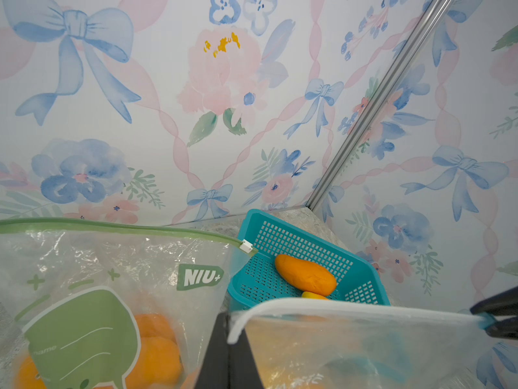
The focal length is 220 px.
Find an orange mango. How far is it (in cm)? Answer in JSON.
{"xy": [303, 274], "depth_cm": 53.6}
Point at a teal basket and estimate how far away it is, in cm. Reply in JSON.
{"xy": [256, 285], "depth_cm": 52.9}
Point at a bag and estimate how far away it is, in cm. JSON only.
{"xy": [111, 295], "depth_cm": 20.2}
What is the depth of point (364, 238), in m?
0.774
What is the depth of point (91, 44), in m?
0.309
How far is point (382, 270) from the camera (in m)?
0.734
